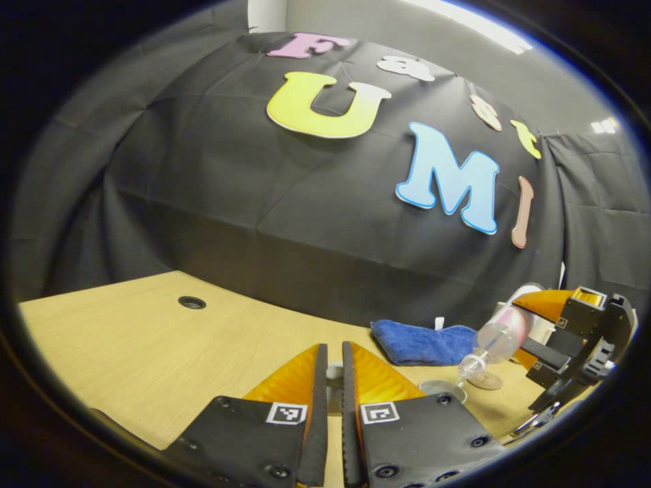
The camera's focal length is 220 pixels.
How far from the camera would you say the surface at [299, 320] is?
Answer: About 46.1cm
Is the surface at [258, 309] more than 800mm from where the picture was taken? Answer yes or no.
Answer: No
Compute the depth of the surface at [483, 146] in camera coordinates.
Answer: About 58.0cm
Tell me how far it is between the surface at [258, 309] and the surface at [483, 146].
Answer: About 96.0cm
